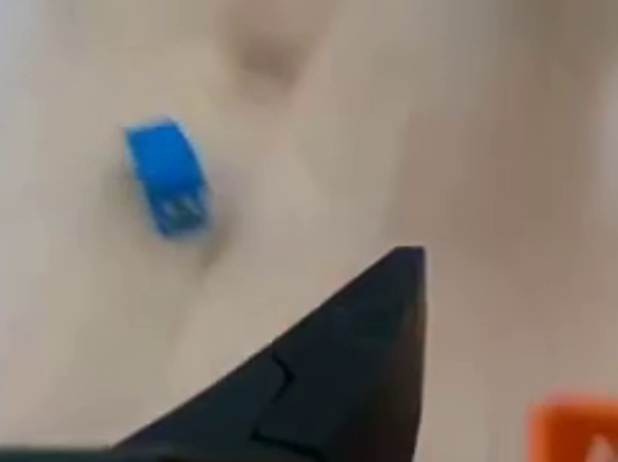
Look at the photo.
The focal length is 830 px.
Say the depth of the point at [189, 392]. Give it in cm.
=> Approximately 25.1 centimeters.
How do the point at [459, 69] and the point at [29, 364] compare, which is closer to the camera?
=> Looks like the point at [29, 364].
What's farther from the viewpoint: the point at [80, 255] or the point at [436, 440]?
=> Farther: the point at [80, 255]
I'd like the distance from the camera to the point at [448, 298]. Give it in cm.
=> Maybe 26.8 centimeters.
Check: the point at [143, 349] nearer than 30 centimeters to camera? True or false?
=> True.
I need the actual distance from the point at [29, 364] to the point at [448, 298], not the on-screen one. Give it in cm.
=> They're about 12.4 centimeters apart.
